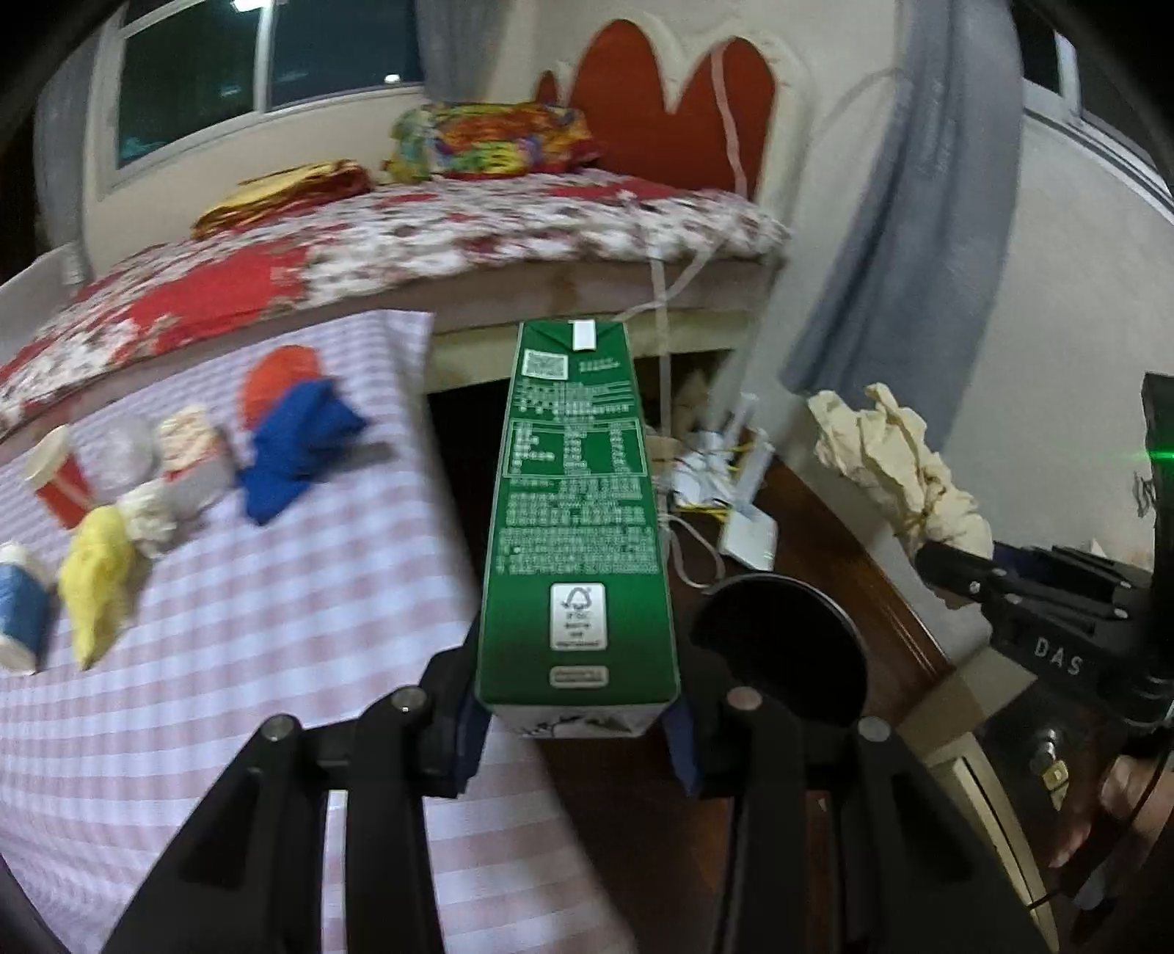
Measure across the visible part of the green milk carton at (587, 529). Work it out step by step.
Actual size ≈ 3.7 cm
Endpoints: (489, 529), (660, 529)
Apparent size = 660 - 489 = 171 px
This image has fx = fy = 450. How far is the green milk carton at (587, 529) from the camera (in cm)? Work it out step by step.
Depth = focal length × actual size / apparent size = 450 × 3.7 / 171 = 9.7 cm
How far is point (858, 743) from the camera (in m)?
0.059
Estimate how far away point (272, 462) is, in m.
0.253
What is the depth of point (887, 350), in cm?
45.3
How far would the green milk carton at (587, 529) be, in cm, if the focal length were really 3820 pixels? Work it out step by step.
Depth = focal length × actual size / apparent size = 3820 × 3.7 / 171 = 82.7 cm
